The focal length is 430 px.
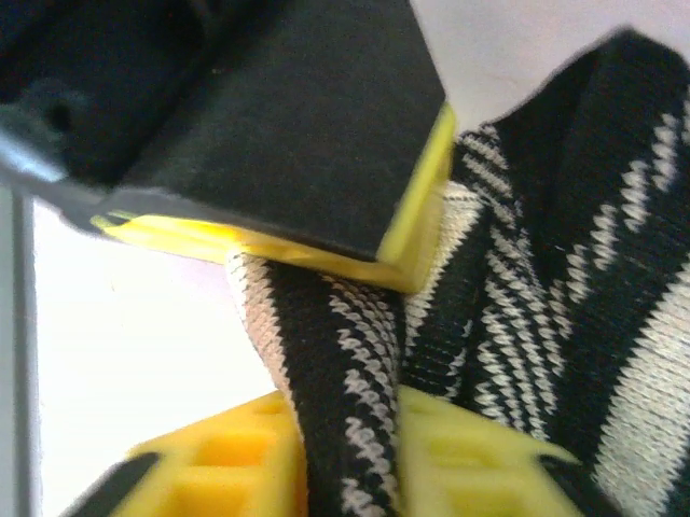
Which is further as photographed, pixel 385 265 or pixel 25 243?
pixel 25 243

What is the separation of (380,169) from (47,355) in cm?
19.5

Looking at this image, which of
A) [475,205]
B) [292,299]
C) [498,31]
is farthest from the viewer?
[498,31]

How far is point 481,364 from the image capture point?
88mm

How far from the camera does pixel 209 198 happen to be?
50 millimetres

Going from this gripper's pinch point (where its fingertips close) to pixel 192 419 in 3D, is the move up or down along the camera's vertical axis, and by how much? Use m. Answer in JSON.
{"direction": "down", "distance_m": 0.019}

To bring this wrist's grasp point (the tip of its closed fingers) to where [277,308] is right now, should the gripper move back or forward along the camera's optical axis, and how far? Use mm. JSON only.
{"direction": "back", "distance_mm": 21}

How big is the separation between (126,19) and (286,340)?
1.95 inches

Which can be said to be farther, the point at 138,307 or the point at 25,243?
the point at 25,243

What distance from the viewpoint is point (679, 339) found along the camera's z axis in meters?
0.079

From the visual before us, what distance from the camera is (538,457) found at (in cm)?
6.3

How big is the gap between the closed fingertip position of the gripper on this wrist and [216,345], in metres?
0.066

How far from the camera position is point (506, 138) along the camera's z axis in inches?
4.05

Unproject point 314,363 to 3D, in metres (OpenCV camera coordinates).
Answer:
(-0.005, 0.017, 0.067)

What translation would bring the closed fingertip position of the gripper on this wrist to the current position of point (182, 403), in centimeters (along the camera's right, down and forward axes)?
(-5.6, 1.5, 4.8)

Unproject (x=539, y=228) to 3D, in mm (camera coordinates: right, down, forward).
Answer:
(42, -6, 91)

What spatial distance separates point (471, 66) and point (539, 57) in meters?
0.019

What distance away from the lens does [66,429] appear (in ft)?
0.552

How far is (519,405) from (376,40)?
0.072 metres

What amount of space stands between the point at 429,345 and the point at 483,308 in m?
0.014

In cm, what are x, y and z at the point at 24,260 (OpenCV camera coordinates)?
(-17.2, 0.1, 22.6)

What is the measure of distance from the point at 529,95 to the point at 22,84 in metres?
0.113

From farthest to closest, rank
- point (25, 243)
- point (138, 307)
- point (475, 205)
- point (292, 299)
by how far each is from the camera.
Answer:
point (25, 243) > point (138, 307) > point (475, 205) > point (292, 299)

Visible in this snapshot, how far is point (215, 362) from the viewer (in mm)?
141

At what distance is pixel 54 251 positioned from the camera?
0.215 metres

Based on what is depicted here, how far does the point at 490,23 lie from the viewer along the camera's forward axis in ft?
0.422

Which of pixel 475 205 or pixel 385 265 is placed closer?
pixel 385 265
